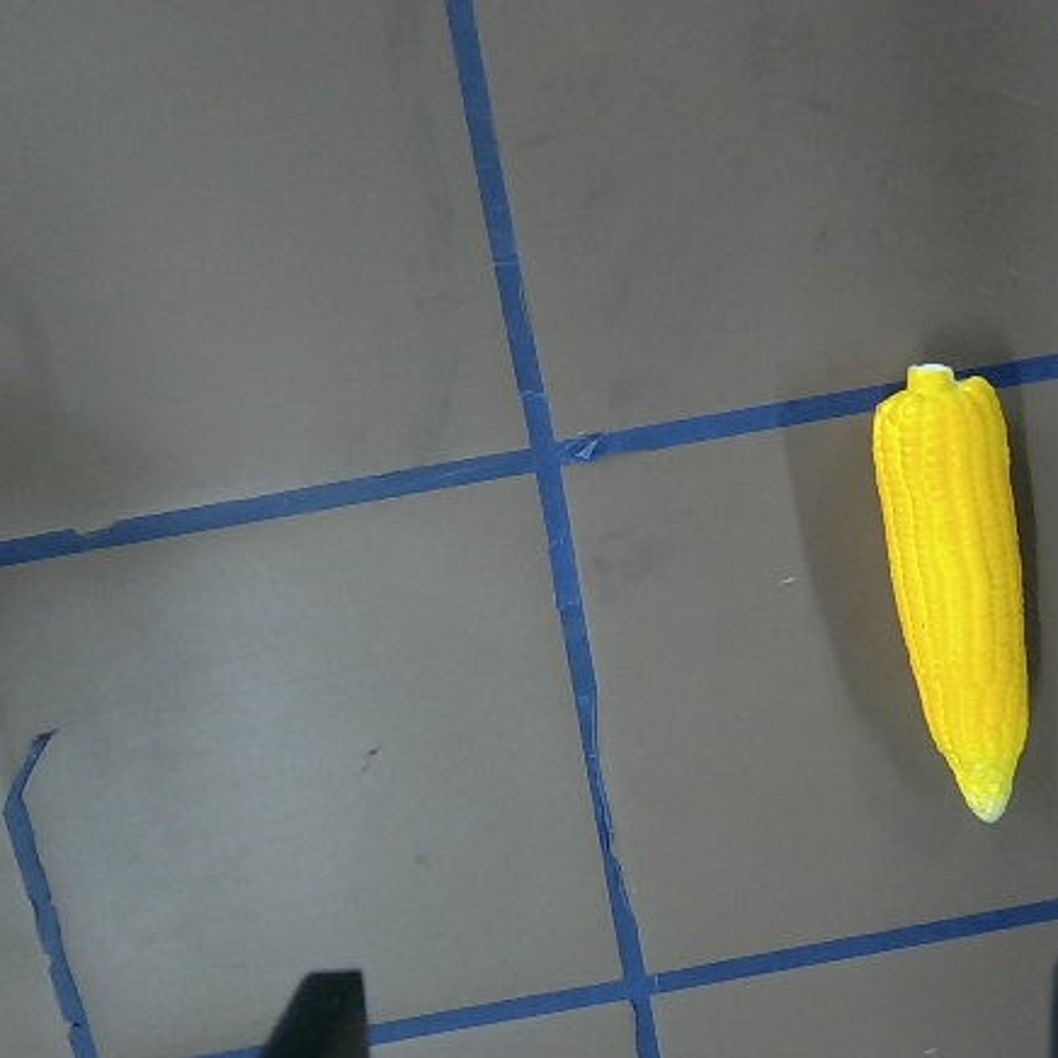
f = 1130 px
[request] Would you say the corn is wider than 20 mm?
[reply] yes
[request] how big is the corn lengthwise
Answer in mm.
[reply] roughly 190 mm
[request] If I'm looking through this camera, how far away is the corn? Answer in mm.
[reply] roughly 421 mm
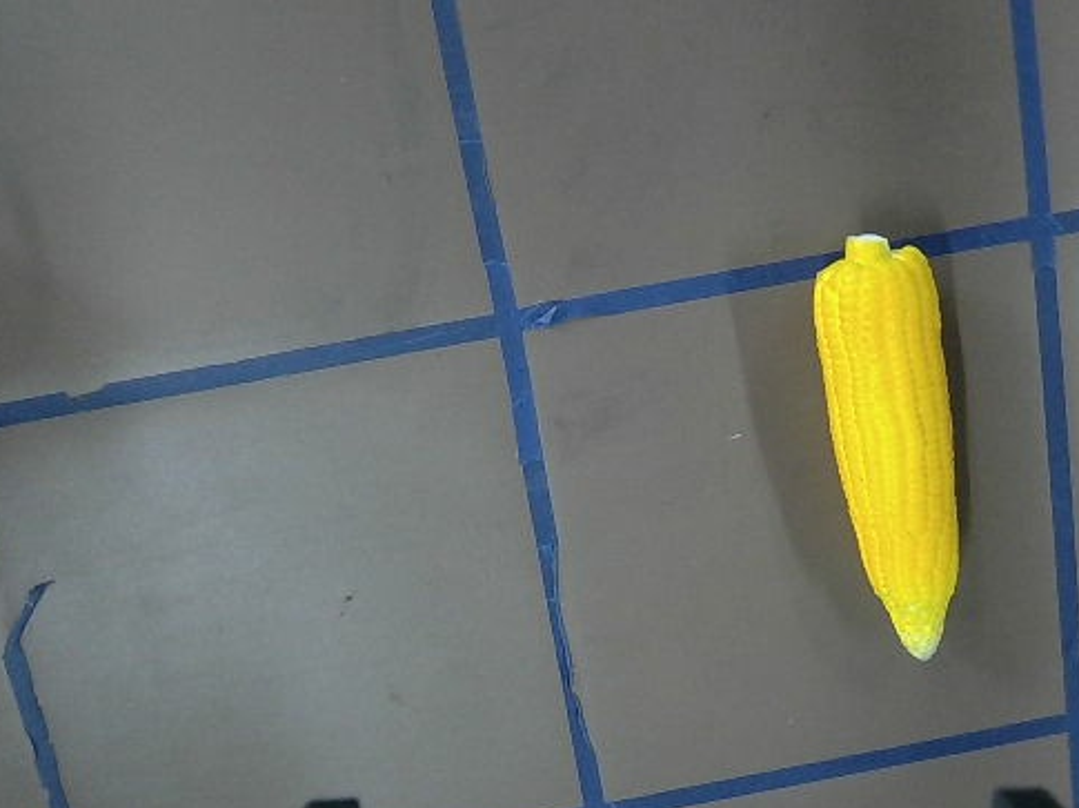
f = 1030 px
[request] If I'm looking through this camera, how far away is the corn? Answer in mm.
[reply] roughly 413 mm
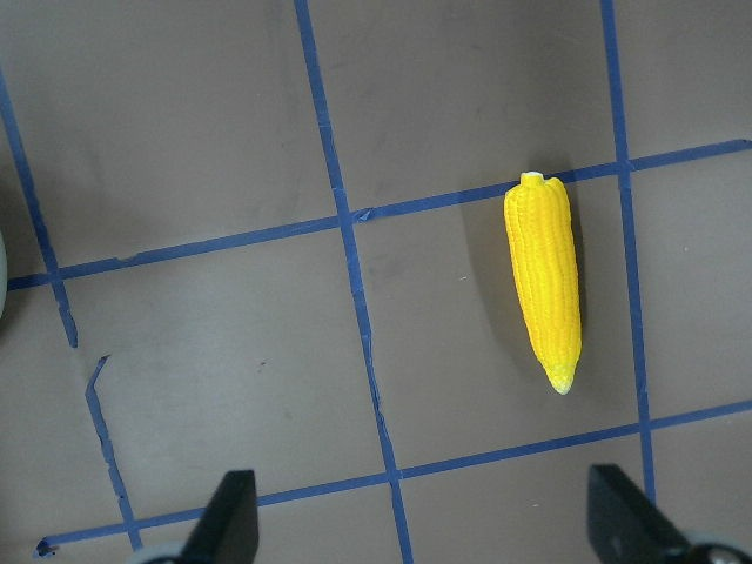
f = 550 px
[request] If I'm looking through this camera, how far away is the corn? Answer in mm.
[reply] roughly 419 mm
